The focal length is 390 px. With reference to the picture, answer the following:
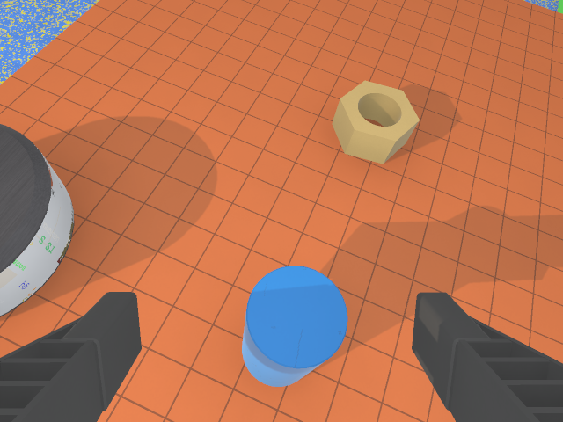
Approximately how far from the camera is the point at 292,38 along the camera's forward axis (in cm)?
26.2

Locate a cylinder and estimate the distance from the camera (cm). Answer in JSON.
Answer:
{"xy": [292, 324], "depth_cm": 11.3}

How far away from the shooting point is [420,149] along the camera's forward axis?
22.6 cm

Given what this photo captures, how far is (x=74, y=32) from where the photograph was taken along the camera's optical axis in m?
0.242

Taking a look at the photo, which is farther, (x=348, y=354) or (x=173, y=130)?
(x=173, y=130)

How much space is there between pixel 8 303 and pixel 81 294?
2.5 cm

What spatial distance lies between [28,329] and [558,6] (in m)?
2.289

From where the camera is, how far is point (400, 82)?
25.3 cm

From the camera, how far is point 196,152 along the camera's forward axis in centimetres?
20.8

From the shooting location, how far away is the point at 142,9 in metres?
0.260

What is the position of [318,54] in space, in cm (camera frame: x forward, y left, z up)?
(25.7, -2.5, 10.4)

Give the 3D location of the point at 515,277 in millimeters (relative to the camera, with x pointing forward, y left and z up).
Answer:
(193, -116, -33)

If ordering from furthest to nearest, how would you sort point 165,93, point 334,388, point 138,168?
point 165,93 > point 138,168 > point 334,388

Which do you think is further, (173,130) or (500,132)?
(500,132)

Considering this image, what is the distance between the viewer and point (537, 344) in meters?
0.177

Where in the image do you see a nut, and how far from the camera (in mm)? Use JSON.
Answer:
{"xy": [377, 110], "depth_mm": 227}

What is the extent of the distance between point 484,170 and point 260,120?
132 mm

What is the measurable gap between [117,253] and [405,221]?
0.142 metres

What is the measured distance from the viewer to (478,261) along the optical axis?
19.5cm
